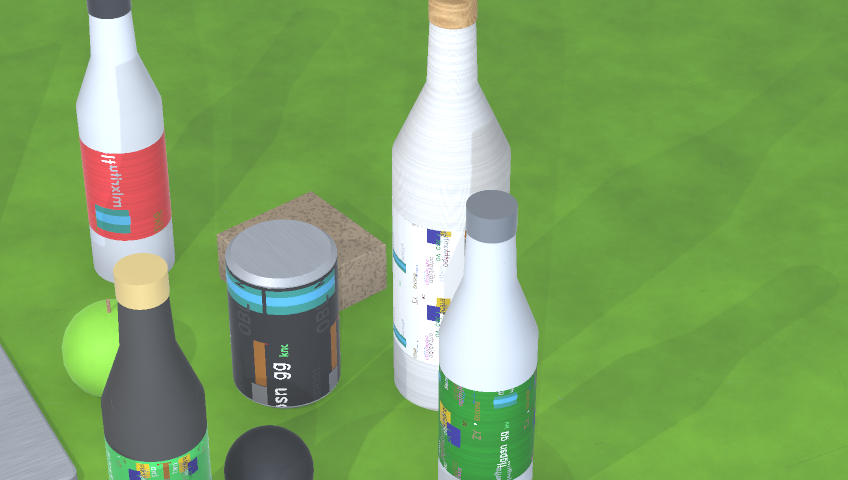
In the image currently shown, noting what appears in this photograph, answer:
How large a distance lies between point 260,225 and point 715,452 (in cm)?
33.7

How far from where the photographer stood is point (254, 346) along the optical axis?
1.389 metres

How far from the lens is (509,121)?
171.1 cm

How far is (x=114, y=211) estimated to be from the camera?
1.494m

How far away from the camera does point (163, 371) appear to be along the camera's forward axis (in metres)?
1.185

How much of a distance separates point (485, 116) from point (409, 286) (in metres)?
0.131

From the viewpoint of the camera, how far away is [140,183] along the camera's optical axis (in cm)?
148.3

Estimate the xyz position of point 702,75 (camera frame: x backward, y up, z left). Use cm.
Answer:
(-176.9, 13.9, -23.5)

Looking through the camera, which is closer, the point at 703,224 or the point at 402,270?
the point at 402,270

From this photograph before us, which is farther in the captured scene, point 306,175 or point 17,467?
point 306,175

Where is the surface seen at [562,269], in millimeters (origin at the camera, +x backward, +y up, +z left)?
(-1548, -22, -102)

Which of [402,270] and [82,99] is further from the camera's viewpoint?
[82,99]

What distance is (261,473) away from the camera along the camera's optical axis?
130.0cm

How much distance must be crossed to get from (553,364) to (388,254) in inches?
6.83

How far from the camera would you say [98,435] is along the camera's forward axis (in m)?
1.398

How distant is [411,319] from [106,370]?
8.07 inches

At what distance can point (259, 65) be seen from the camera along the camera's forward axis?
1781 mm

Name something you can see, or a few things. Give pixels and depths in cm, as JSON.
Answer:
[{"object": "bottle", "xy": [152, 385], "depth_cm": 118.5}]
